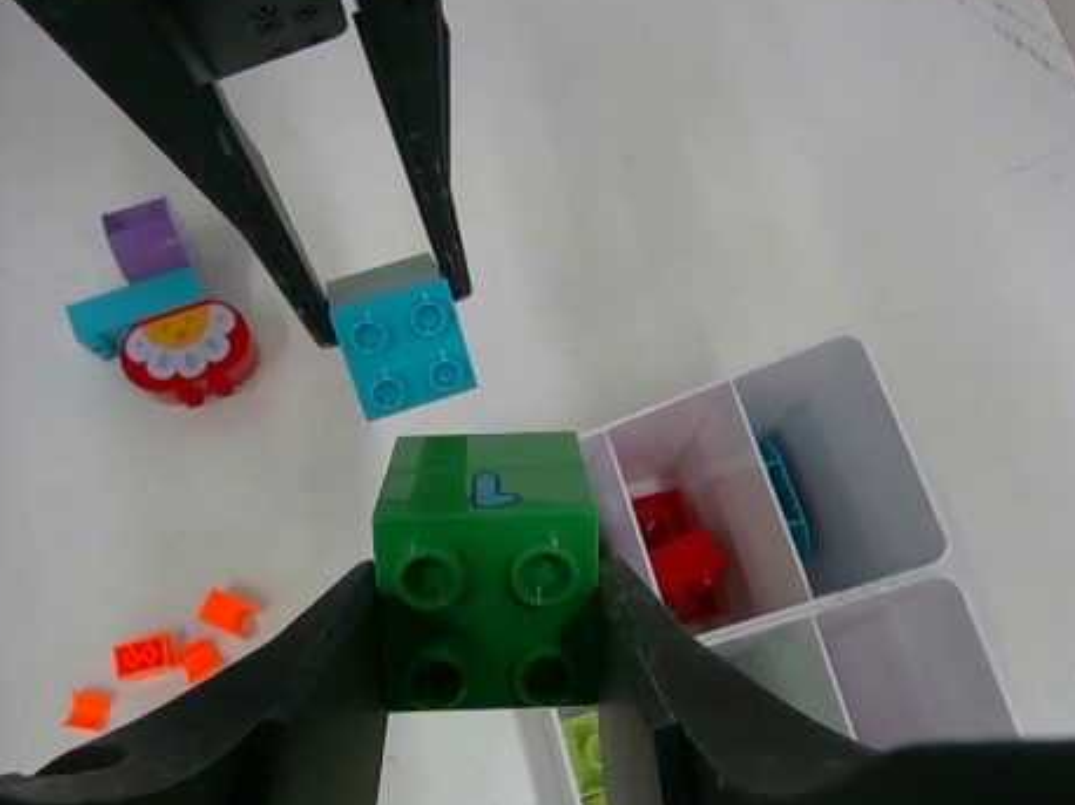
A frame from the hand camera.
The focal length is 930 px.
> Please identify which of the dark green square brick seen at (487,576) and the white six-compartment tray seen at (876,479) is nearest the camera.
The dark green square brick.
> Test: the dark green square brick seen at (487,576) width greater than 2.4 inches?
No.
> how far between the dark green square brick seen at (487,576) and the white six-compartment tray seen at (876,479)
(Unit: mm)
275 millimetres.
